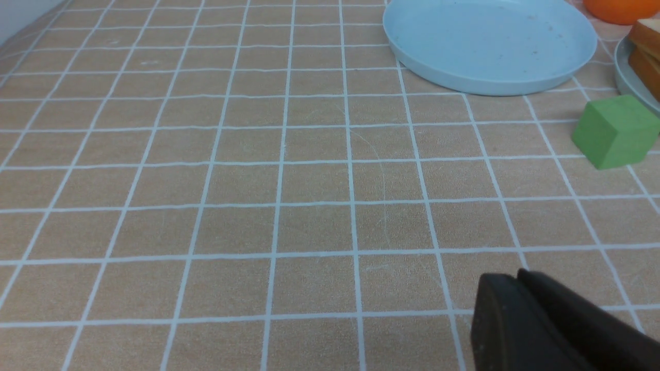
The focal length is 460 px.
Which sits in front relative to the camera, the light-blue plate located at 490,47 or the point at 527,204? Use a full sentence.
Of the light-blue plate located at 490,47 and the point at 527,204, the one in front from the camera's view is the point at 527,204.
please estimate depth for the point at 234,36
In cm, please. Use a full sentence.
Measured from the camera, the point at 234,36 is 46.4 centimeters away.
Where along the depth axis is the point at 130,271, counting from the camera (cm)? Answer in a sentence.
The distance from the camera to the point at 130,271 comes out to 26.0 centimeters.
Which is at less depth: the point at 401,341 or the point at 573,192? Use a full sentence.
Between the point at 401,341 and the point at 573,192, the lens is nearest to the point at 401,341.
Report the depth value at the point at 439,69. In cm, please. Tell me briefly.
The point at 439,69 is at a depth of 38.3 centimeters.
The point at 400,172 is how far from the camera (cm)? Use a full sentence.
The distance between the lens and the point at 400,172 is 32.0 centimeters.
